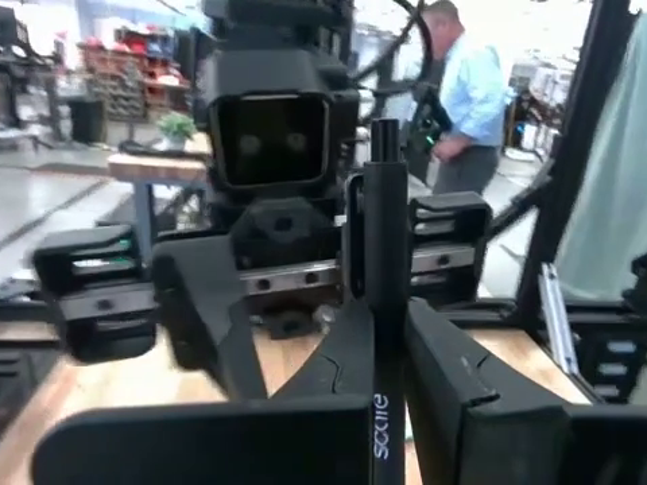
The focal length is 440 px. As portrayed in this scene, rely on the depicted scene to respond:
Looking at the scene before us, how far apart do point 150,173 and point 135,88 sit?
4.270 meters

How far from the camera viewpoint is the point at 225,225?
18.7cm

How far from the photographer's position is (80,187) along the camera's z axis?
3888mm

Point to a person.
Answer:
[465,94]

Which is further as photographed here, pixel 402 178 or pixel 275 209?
pixel 275 209

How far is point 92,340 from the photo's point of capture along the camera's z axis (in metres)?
0.195

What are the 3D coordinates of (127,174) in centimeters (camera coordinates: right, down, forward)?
(-65.2, -22.7, 151.6)

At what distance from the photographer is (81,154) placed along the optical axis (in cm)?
492.7

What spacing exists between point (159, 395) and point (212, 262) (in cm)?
35.6

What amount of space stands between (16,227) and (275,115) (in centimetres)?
345.5

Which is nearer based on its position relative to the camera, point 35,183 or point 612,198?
point 612,198

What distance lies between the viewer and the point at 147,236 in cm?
161.9

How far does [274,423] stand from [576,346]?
74.6 centimetres

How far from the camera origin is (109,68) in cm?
507.3

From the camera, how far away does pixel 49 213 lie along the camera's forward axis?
10.773ft

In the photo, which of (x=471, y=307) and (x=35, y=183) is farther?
(x=35, y=183)

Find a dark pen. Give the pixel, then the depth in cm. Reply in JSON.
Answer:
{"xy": [384, 204], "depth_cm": 9.6}

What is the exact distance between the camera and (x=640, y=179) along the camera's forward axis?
2286 millimetres

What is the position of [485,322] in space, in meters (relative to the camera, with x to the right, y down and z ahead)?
(0.243, 0.120, 0.632)
